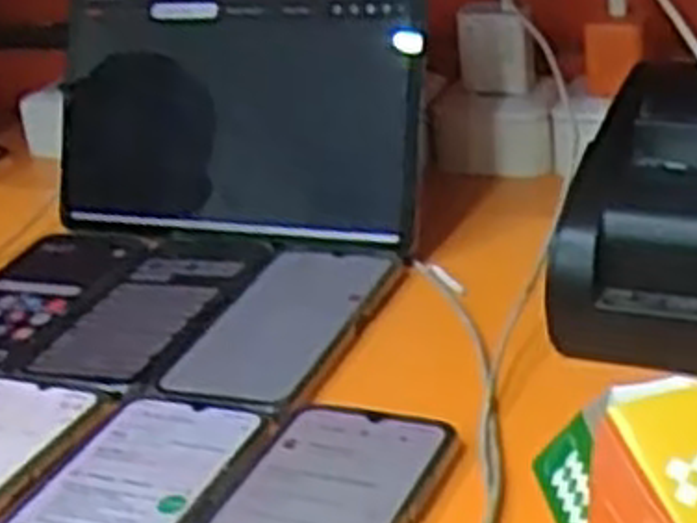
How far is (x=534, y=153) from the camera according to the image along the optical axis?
87.4 centimetres

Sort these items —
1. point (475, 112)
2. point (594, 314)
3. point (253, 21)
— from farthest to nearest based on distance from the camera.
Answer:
point (475, 112), point (253, 21), point (594, 314)

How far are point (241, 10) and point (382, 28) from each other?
0.322 feet

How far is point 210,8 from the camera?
0.820 m

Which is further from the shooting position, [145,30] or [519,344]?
[145,30]

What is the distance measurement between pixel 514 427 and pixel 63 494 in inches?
8.02

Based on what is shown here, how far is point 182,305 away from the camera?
731 millimetres

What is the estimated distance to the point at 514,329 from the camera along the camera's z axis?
2.158ft

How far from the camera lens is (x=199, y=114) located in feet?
2.761

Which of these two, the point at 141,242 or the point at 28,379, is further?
the point at 141,242

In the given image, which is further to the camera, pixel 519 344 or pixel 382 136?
pixel 382 136

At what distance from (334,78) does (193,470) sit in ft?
1.002

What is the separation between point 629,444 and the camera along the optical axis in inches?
14.53

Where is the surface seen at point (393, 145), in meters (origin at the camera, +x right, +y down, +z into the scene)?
(0.027, -0.070, 0.779)

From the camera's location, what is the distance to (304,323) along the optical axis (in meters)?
0.695

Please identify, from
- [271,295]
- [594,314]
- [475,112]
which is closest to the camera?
[594,314]

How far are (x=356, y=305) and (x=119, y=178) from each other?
0.755ft

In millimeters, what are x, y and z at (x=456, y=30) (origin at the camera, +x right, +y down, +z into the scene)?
(74, -158, 890)

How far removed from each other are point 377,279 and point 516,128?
20.0cm

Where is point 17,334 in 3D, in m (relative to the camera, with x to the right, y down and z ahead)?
(-0.186, 0.041, 0.725)

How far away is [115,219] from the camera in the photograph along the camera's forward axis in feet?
2.826

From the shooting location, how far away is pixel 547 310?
0.654m

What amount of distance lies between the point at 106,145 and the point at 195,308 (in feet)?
0.604
